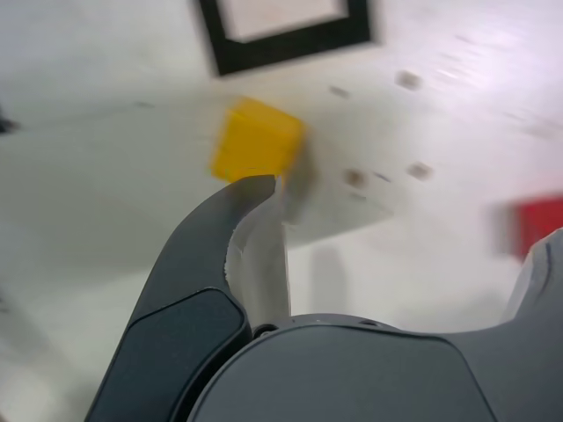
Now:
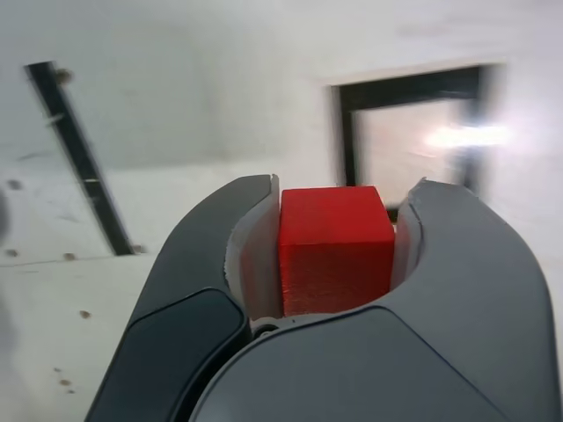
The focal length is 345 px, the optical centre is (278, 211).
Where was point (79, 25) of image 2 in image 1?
out of view
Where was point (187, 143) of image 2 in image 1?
out of view
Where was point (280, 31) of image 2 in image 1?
out of view
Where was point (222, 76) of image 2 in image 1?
out of view
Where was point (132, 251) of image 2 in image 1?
[5, 128]
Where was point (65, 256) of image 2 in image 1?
out of view
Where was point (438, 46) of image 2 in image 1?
out of view
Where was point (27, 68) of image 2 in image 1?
out of view
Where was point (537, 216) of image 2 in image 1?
[465, 24]
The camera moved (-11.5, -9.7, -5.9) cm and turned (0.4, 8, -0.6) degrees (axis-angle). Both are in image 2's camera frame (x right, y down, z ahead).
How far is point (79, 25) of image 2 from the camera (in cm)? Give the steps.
Match in image 1: out of view, so can't triangulate
Depth ~ 20.3 cm
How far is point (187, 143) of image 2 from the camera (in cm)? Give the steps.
Match in image 1: out of view, so can't triangulate
Depth ~ 23.4 cm
